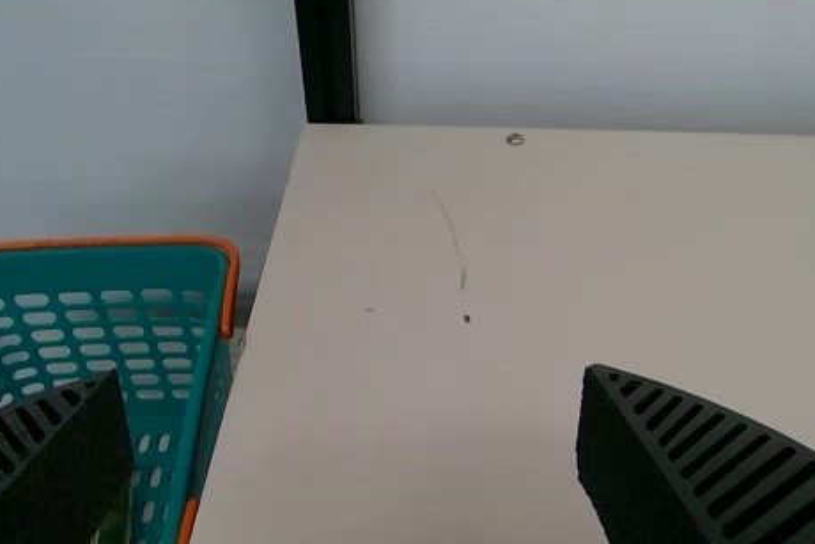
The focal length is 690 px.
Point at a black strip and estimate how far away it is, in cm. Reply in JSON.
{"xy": [325, 73], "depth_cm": 53.7}
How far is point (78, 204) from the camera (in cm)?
68.6
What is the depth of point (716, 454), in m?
0.09
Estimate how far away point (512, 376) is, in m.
0.38
